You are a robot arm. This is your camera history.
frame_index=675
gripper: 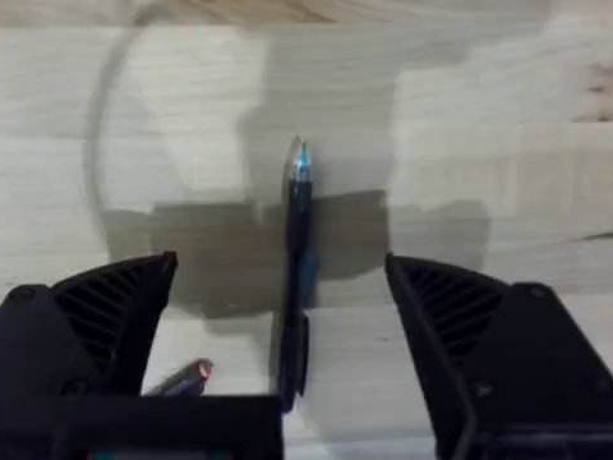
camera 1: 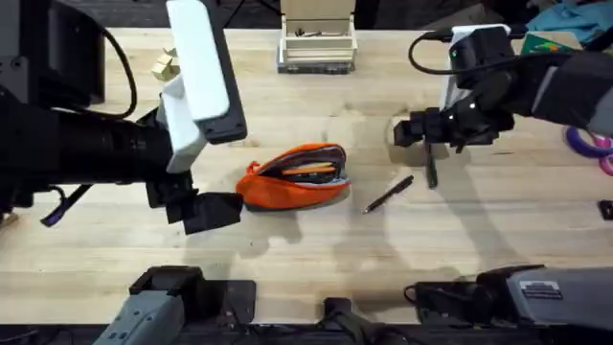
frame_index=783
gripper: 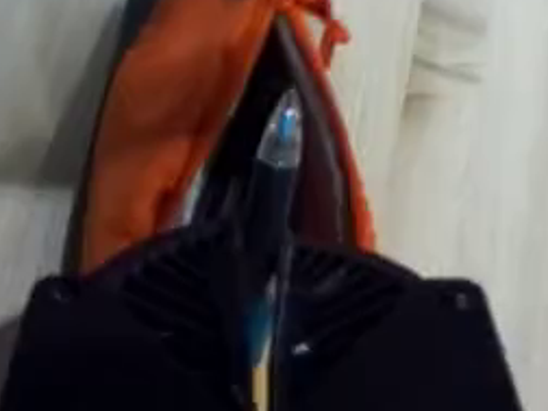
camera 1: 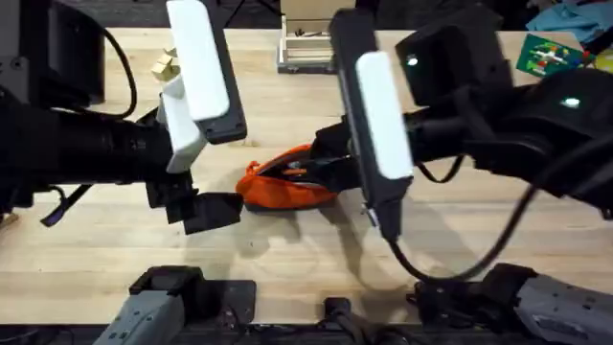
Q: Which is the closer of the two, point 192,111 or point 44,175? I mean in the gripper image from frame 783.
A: Point 192,111
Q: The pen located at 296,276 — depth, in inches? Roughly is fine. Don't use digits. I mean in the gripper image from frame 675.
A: Nine inches
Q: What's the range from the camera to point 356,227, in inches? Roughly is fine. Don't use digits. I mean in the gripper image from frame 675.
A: Nine inches
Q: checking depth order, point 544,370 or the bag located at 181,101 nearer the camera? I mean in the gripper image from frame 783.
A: The bag located at 181,101
